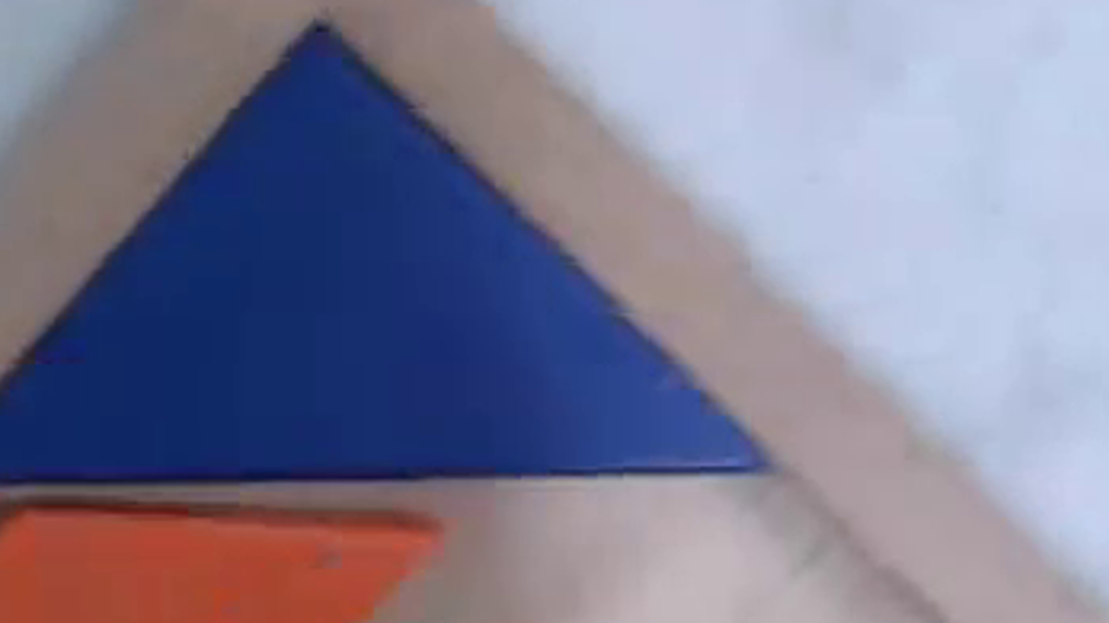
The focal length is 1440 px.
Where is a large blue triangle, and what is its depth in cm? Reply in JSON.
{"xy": [333, 308], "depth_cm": 11.8}
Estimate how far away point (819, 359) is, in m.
0.118
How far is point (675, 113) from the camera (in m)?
0.118
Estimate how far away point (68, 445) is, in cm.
12.0
